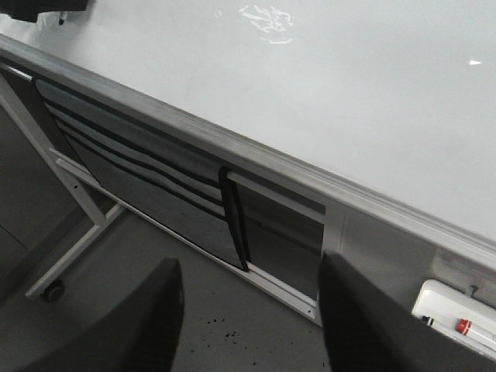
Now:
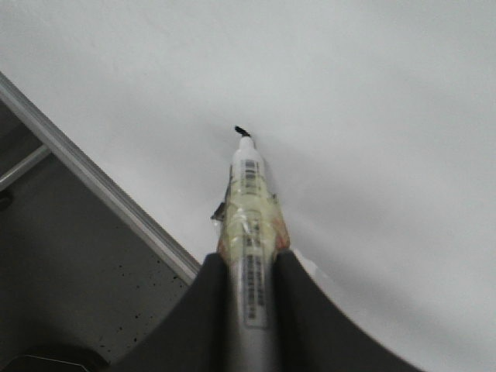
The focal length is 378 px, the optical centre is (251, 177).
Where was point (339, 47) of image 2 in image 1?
out of view
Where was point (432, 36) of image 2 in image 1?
out of view
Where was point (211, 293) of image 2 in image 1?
on the gripper
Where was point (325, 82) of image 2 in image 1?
out of view
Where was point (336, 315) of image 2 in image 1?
on the gripper
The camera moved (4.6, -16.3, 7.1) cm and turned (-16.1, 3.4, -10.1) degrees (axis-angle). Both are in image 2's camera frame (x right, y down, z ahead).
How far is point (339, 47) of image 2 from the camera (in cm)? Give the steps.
Match in image 1: out of view, so can't triangulate
Depth by eye ~ 13.7 cm
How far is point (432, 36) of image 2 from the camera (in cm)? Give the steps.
Match in image 1: out of view, so can't triangulate
Depth by eye ~ 12.0 cm
